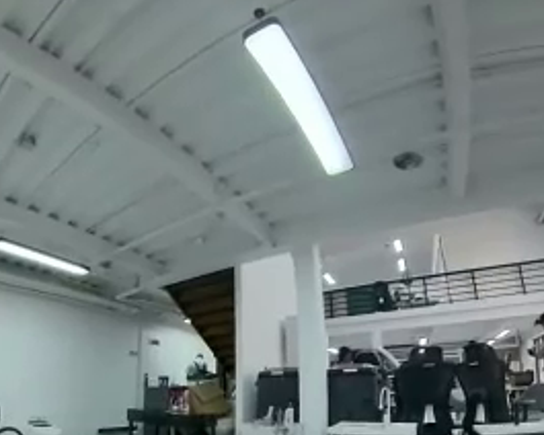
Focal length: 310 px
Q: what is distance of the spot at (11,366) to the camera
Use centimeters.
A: 318.0 centimeters
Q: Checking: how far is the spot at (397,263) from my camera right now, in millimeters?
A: 8652 millimeters
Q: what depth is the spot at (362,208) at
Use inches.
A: 143.6 inches
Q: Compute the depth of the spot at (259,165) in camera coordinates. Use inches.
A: 117.6 inches
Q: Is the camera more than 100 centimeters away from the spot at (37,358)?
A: yes
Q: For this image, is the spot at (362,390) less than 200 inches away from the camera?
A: yes
